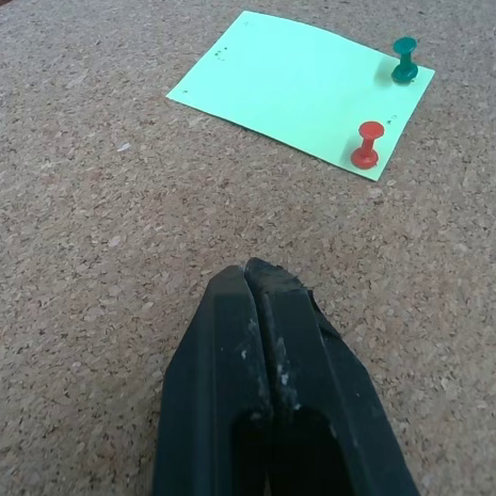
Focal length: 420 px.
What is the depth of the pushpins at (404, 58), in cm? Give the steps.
True size ≈ 1.6 cm
Edge pixels: (404, 38), (404, 83)
Size in pixels = 83 - 38 = 45 px
Depth = focal length * true size / size in pixels = 420 * 1.6 / 45 = 14.9 cm
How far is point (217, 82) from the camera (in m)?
0.152
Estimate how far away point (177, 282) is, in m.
0.106
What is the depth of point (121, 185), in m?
0.124
